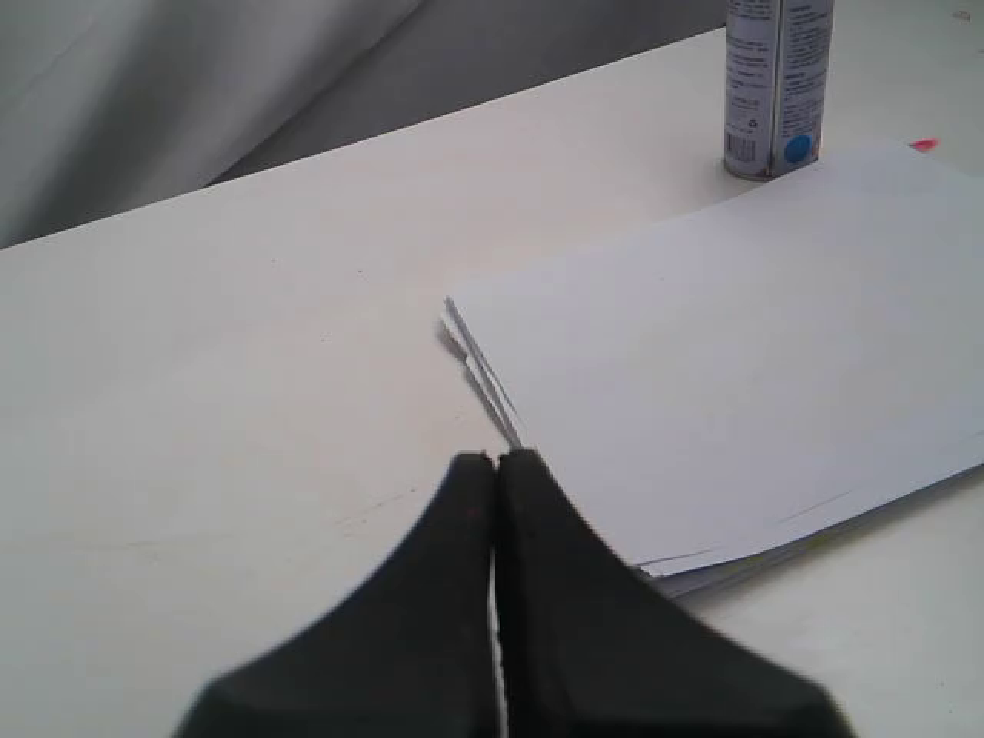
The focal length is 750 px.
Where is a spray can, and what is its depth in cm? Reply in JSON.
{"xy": [780, 85], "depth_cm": 46.3}
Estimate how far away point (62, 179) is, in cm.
80.3
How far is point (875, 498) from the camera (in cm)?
29.2
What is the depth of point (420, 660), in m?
0.061
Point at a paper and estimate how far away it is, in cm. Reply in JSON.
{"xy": [738, 354], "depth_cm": 36.5}
